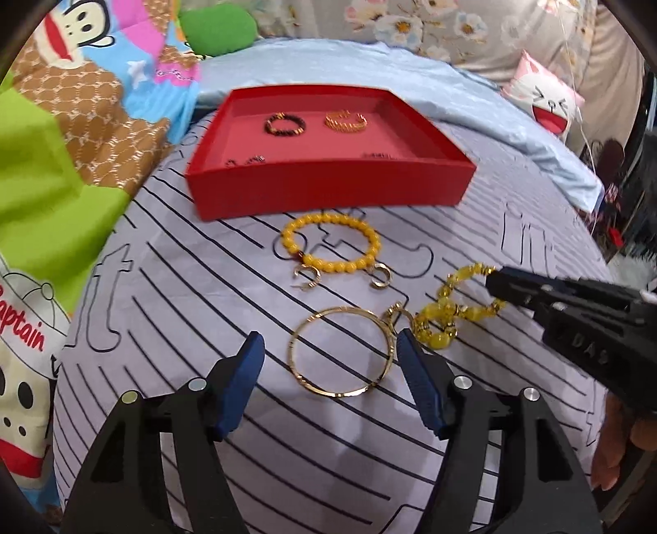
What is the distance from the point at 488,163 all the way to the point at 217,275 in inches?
15.46

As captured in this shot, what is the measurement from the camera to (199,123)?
0.308m

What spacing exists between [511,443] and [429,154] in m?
0.285

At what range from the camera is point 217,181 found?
161mm

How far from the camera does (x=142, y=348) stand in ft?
0.413

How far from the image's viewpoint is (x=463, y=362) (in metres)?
0.141

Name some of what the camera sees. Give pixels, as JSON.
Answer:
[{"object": "gold ring", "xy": [340, 355]}]

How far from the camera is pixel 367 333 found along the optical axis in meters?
0.151

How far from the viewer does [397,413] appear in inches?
4.84

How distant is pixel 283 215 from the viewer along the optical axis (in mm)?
202

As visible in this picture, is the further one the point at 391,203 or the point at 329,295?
the point at 391,203

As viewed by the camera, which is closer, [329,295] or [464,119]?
[329,295]

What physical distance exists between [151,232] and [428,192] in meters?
0.247

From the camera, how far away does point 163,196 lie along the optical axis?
20.6 centimetres

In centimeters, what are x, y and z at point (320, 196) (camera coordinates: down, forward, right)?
(-5.6, 19.4, -0.6)

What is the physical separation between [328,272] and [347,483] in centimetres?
13.5

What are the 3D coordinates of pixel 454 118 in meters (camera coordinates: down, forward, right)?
(-0.279, 0.372, 0.236)

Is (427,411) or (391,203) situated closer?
(427,411)
